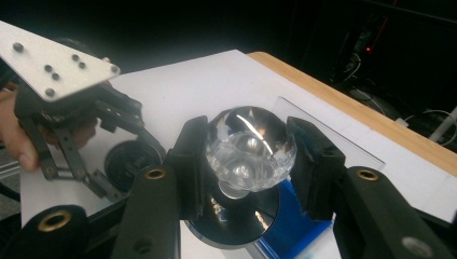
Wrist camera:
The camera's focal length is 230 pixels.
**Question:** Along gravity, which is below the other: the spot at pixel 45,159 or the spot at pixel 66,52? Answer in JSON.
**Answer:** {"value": "spot at pixel 45,159"}

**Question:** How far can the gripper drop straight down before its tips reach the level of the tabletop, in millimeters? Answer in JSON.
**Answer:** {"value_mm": 168}

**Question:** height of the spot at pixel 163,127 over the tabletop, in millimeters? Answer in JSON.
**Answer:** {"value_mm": 0}

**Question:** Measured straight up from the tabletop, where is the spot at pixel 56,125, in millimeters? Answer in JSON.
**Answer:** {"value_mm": 106}

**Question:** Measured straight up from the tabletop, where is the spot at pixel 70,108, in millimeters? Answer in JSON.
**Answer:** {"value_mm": 115}

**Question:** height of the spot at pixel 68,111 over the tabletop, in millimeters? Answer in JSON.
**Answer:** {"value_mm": 114}

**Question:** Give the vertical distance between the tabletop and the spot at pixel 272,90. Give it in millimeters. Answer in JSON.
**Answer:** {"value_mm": 0}

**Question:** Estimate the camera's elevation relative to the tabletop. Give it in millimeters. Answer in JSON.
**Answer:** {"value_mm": 246}

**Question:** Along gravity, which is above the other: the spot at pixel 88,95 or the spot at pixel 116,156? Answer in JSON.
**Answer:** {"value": "spot at pixel 88,95"}

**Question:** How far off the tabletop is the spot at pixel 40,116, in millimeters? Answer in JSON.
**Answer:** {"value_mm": 112}

